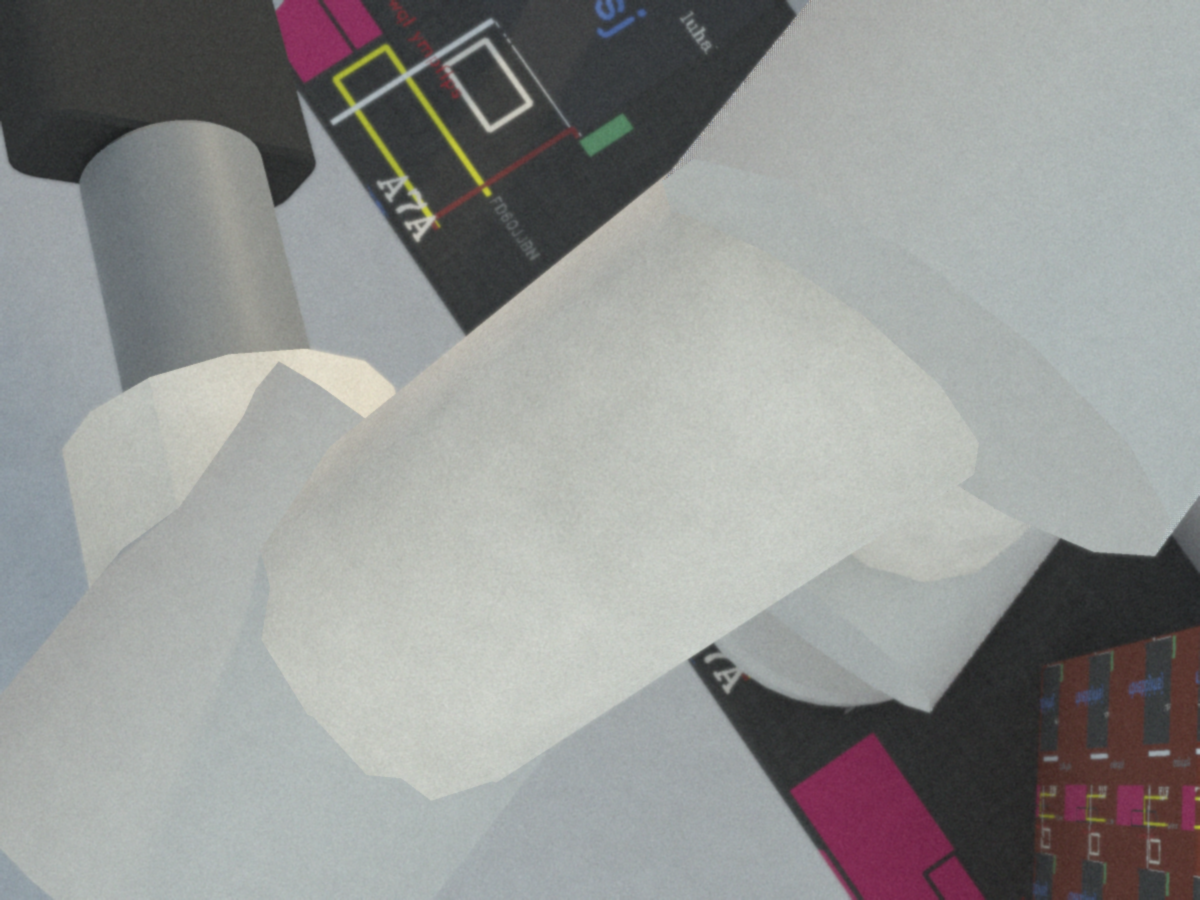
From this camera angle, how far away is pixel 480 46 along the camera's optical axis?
2.890 ft

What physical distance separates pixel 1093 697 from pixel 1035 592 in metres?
0.101

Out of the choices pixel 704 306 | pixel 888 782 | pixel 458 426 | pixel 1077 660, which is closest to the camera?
pixel 704 306

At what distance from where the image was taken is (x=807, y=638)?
70.8 centimetres

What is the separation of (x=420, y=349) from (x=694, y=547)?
4.163 ft

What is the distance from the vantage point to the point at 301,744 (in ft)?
1.309

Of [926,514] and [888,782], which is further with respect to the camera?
[888,782]

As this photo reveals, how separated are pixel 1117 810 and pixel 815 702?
0.156 metres

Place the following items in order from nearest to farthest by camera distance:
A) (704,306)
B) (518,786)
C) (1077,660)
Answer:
1. (704,306)
2. (518,786)
3. (1077,660)

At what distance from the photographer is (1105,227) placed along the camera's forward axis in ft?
0.949

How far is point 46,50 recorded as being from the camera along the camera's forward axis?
1.581 ft

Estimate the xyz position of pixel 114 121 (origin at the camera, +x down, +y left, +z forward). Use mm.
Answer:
(-82, 121, 484)

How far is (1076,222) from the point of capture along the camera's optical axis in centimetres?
28.9

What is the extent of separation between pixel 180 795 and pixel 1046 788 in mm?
499

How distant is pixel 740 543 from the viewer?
1.185 ft

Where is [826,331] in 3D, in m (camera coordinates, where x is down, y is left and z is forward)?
(-0.020, -0.039, 0.334)

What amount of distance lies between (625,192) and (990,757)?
0.962 feet

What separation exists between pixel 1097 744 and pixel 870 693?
10.1cm

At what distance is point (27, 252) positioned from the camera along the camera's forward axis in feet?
5.335

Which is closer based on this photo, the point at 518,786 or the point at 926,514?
the point at 518,786

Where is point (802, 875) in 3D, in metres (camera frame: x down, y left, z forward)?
(0.337, -0.161, 1.545)

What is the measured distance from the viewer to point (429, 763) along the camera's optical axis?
405 millimetres
